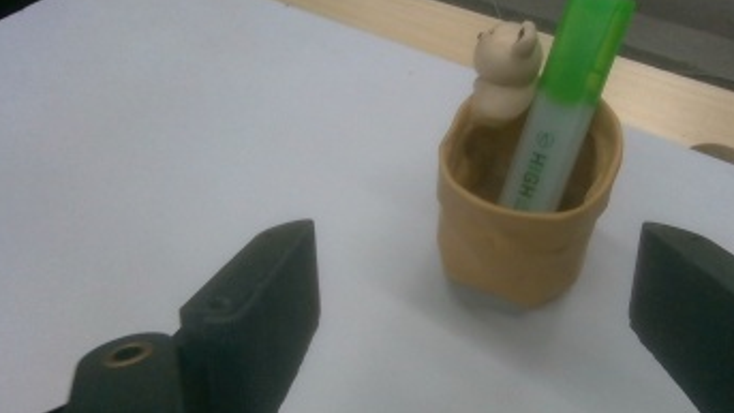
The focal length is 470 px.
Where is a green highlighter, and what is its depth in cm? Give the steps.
Position in the image: (593, 26)
Endpoints: (537, 92), (594, 111)
Span in pixels = sqrt((594 - 537)^2 + (111 - 92)^2) = 60 px
Actual span ≈ 2.3 cm
Depth = focal length * actual span / span in pixels = 470 * 2.3 / 60 = 18.0 cm
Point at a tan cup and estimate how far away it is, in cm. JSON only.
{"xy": [512, 251], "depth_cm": 17.2}
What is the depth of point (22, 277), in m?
0.238
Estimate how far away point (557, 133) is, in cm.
18.2
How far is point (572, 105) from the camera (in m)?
0.177
